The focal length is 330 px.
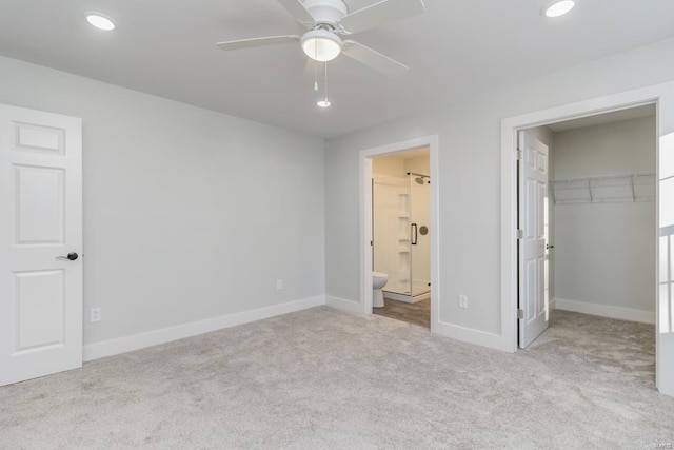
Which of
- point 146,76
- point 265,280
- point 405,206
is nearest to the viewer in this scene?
point 146,76

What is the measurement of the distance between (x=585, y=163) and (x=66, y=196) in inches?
226

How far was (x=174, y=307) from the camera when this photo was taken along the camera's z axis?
11.2 ft

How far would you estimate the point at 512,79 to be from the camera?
2891 mm

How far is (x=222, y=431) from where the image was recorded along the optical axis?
6.25ft

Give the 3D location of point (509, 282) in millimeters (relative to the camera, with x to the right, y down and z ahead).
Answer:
(1583, 532, 3062)

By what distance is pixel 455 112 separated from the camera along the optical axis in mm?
3434

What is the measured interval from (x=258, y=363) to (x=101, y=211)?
1.93 metres

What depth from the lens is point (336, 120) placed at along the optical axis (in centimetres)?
396

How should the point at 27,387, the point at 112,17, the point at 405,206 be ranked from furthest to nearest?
the point at 405,206 > the point at 27,387 > the point at 112,17

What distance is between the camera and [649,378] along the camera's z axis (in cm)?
249

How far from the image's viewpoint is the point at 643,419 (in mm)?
1987

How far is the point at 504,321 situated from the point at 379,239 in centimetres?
273

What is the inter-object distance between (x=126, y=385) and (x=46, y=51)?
2508 millimetres

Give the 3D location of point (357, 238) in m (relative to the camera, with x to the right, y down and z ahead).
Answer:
(0.28, 0.18, 4.46)

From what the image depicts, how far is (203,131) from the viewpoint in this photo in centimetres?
362

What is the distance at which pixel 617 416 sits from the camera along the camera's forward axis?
202cm

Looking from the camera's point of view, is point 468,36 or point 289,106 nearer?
point 468,36

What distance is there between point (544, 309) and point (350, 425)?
2789 mm

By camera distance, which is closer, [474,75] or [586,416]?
[586,416]

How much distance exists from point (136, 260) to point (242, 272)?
1143mm

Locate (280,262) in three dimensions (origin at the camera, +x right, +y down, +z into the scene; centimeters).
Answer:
(-74, 50, 436)

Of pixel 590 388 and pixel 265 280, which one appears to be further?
pixel 265 280
